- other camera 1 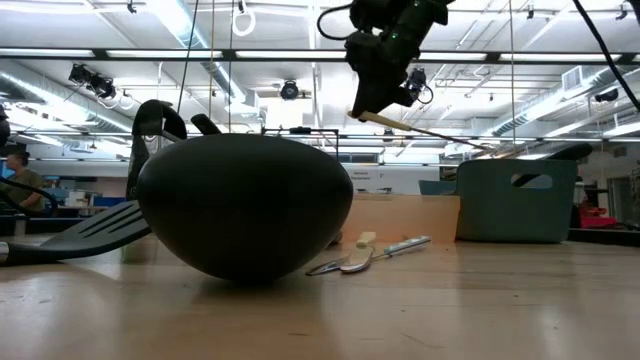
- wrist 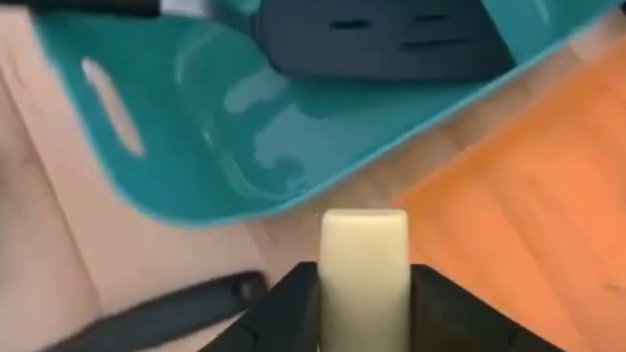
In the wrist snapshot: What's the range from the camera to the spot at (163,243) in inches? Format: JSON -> {"answer_in": 12.8}
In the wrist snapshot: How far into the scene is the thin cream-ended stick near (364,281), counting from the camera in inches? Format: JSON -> {"answer_in": 3.8}
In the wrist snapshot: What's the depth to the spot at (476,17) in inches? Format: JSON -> {"answer_in": 11.9}
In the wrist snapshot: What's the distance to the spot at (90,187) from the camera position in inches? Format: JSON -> {"answer_in": 13.5}
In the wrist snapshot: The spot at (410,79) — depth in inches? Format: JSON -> {"answer_in": 11.4}
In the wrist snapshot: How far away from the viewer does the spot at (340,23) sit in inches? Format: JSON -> {"answer_in": 11.7}
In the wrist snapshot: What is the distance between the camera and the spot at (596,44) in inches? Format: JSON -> {"answer_in": 11.6}
